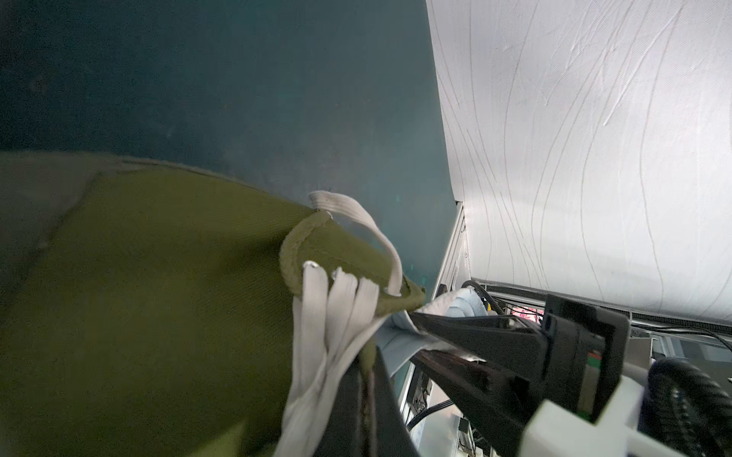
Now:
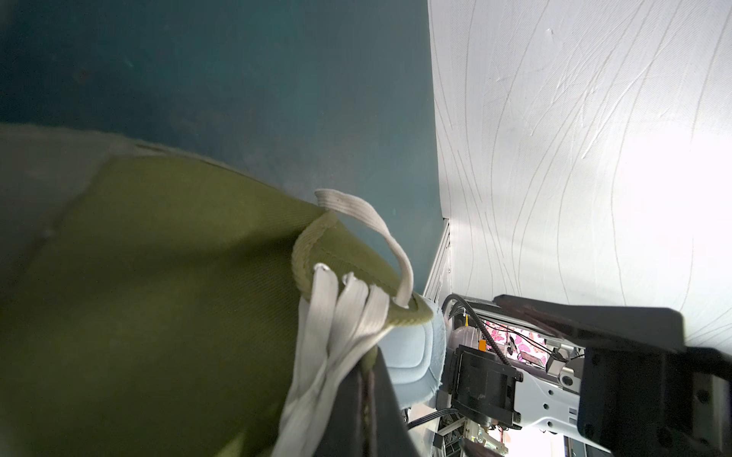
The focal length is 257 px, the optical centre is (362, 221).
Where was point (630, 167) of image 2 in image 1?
[661, 130]
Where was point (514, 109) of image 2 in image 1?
[525, 78]
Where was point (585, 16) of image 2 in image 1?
out of view
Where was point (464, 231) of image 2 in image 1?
[480, 213]
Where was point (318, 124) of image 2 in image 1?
[304, 114]
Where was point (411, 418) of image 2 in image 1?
[429, 404]
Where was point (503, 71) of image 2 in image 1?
[510, 39]
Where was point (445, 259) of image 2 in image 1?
[461, 243]
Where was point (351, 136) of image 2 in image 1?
[343, 123]
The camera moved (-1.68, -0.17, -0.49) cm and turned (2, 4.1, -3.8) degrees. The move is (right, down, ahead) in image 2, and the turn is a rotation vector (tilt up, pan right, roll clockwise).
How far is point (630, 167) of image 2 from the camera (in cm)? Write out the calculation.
In image 1: (661, 130)
Lens distortion: small
Without the rotation = (661, 130) rotated by (-2, -4.1, 3.8) degrees = (623, 164)
Shift in x = 623 - 630 = -7 px, too small to triangulate
Depth ≈ 41.0 cm
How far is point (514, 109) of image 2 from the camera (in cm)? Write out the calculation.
In image 1: (525, 78)
Lens distortion: small, but non-square pixels can throw off triangulation
Depth ≈ 42.8 cm
